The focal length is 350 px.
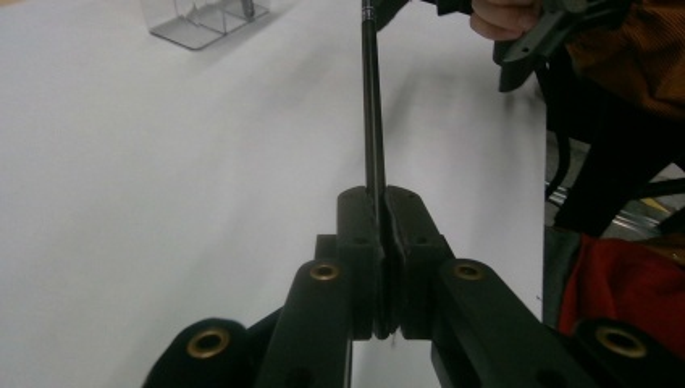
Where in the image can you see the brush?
(372, 104)

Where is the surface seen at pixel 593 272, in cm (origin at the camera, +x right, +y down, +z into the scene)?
(20.8, 6.5, 28.9)

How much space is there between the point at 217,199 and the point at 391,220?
154 mm

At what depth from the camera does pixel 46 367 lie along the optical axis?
0.145m

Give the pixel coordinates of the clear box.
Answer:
(201, 16)

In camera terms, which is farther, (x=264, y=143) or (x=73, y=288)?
(x=264, y=143)

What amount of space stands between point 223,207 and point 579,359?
193 millimetres

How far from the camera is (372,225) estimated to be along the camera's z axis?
0.087m

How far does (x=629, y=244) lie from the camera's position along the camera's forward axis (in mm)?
333

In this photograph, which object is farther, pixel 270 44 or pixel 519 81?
pixel 270 44

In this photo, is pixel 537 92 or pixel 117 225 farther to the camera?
pixel 537 92

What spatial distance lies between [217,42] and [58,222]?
22.2 centimetres

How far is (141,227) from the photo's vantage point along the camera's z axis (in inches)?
7.68

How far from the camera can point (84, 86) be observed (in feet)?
0.867

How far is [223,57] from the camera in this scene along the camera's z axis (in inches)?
12.69

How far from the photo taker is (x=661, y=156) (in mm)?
385

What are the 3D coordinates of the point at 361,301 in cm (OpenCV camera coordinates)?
(0.4, 2.4, 7.8)

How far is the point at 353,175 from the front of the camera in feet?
0.819

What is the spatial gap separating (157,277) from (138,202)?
0.173 ft
